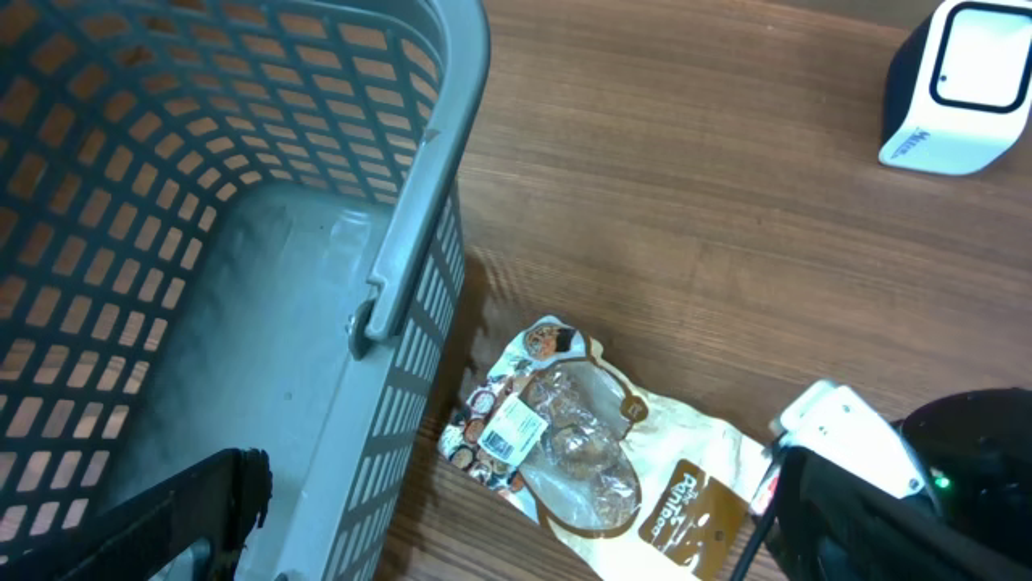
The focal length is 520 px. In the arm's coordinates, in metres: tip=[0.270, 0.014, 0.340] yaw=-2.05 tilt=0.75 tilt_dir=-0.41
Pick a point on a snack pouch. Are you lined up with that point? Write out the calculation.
Snack pouch: at (632, 473)
Going straight down, the gripper lands at: (538, 455)
Gap right in the image ≈ 0.072 m
Gap up in the image ≈ -0.013 m
Image right, in the arm's axes = (cos(yaw), sin(yaw)) = (cos(-2.05), sin(-2.05)) = (-0.461, -0.887)
Image up, in the arm's axes = (-sin(yaw), cos(yaw)) = (0.887, -0.461)
Move = gap right * image right + gap up * image up = 0.072 * (-0.461, -0.887) + (-0.013) * (0.887, -0.461) = (-0.045, -0.058) m
Target = tip + move = (0.270, 0.014) + (-0.045, -0.058) = (0.225, -0.044) m
Distance to move = sqrt((-0.045)^2 + (-0.058)^2) = 0.073 m
Lined up (within 0.02 m)? 0.073 >= 0.02, so no
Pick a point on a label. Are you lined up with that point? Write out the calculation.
Label: at (513, 430)
Going straight down, the gripper lands at: (538, 455)
Gap right in the image ≈ -0.020 m
Gap up in the image ≈ 0.019 m
Image right, in the arm's axes = (cos(yaw), sin(yaw)) = (cos(-2.05), sin(-2.05)) = (-0.461, -0.887)
Image up, in the arm's axes = (-sin(yaw), cos(yaw)) = (0.887, -0.461)
Move = gap right * image right + gap up * image up = -0.020 * (-0.461, -0.887) + 0.019 * (0.887, -0.461) = (0.026, 0.009) m
Target = tip + move = (0.270, 0.014) + (0.026, 0.009) = (0.296, 0.023) m
Distance to move = sqrt(0.026^2 + 0.009^2) = 0.028 m
Lined up (within 0.02 m)? 0.028 >= 0.02, so no
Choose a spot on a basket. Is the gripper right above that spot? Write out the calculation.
Basket: at (234, 131)
Going straight down, the gripper lands at: (538, 455)
Gap right in the image ≈ -0.238 m
Gap up in the image ≈ 0.241 m
Image right, in the arm's axes = (cos(yaw), sin(yaw)) = (cos(-2.05), sin(-2.05)) = (-0.461, -0.887)
Image up, in the arm's axes = (-sin(yaw), cos(yaw)) = (0.887, -0.461)
Move = gap right * image right + gap up * image up = -0.238 * (-0.461, -0.887) + 0.241 * (0.887, -0.461) = (0.323, 0.100) m
Target = tip + move = (0.270, 0.014) + (0.323, 0.100) = (0.593, 0.114) m
Distance to move = sqrt(0.323^2 + 0.100^2) = 0.338 m
Lined up (within 0.02 m)? 0.338 >= 0.02, so no
